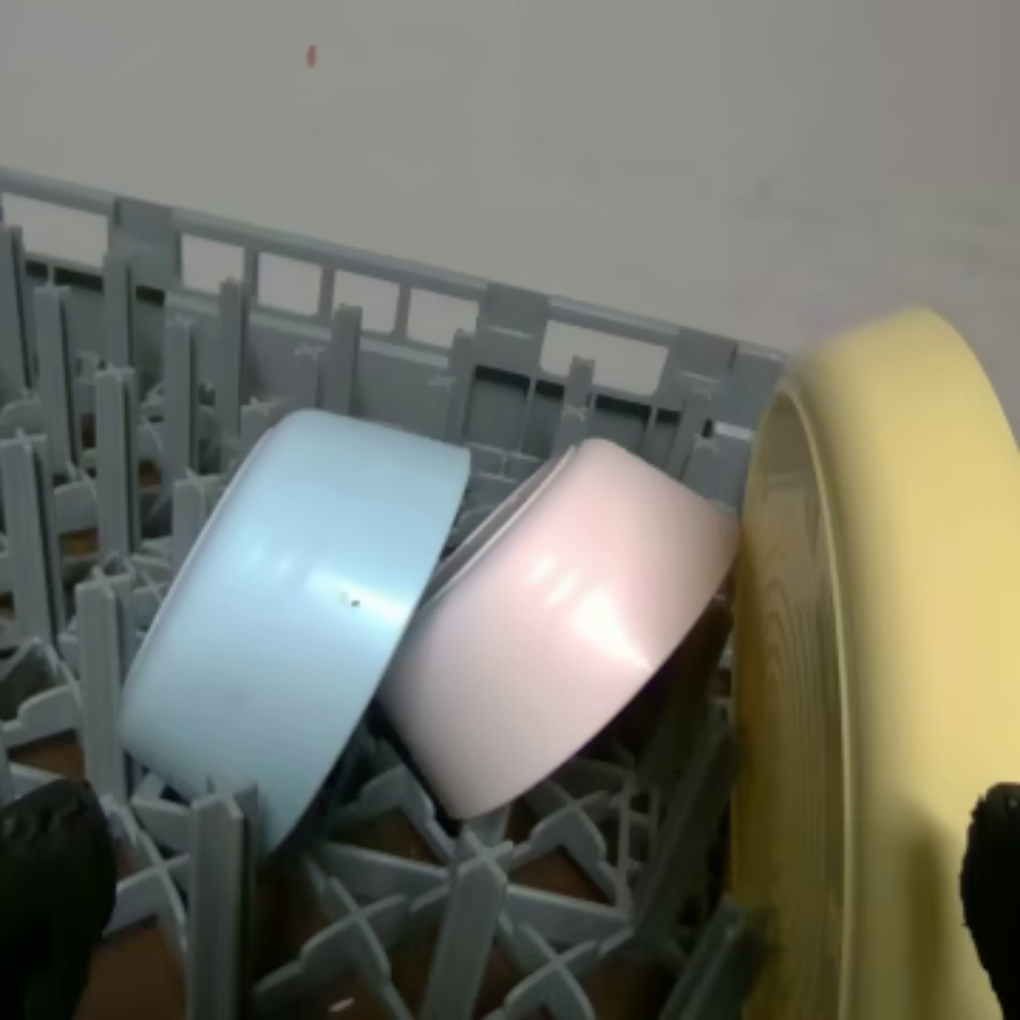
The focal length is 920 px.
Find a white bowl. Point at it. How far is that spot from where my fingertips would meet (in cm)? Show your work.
Where the fingertips would meet: at (519, 838), depth ~ 9.5 cm
White bowl: at (568, 596), depth ~ 22.9 cm
Ahead = object depth - fingertip depth = 22.9 - 9.5 = 13.4 cm
Right of the fingertips ~ 1.1 cm
Down from the fingertips ~ -1.3 cm
Distance = sqrt(ahead**2 + right**2 + down**2) = sqrt(13.4**2 + 1.1**2 + (-1.3)**2) = 13.5 cm
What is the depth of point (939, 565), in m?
0.121
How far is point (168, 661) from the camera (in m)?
0.203
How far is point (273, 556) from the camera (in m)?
0.210
